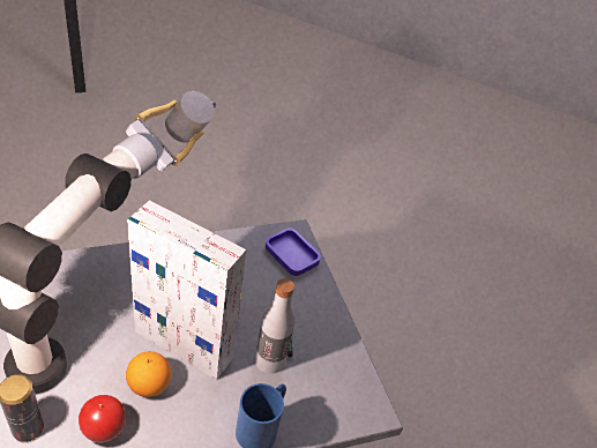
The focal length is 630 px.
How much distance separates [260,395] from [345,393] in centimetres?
19.4

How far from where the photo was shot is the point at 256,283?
1.355m

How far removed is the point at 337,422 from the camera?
115.1 cm

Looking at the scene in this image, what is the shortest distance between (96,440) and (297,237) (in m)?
0.641

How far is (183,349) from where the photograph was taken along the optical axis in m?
1.165

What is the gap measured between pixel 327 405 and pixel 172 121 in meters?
0.645

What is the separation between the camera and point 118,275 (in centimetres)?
131.3

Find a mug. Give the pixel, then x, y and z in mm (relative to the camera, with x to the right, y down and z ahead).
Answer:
[260,409], at (-69, 332, 1116)

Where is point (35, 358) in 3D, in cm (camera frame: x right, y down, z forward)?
(-45.6, 23.3, 105.7)

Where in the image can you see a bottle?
(276, 329)

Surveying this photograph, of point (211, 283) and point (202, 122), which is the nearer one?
point (211, 283)

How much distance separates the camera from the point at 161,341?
1.189m

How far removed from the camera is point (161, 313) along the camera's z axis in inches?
44.38

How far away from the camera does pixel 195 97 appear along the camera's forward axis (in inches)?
50.13

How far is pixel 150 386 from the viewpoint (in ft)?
3.547

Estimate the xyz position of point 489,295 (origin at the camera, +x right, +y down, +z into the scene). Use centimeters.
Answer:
(77.7, 29.1, 261.0)

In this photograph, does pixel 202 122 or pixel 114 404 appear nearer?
pixel 114 404

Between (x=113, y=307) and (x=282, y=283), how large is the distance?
15.86 inches

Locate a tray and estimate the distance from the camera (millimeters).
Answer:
[292, 252], 1432 millimeters
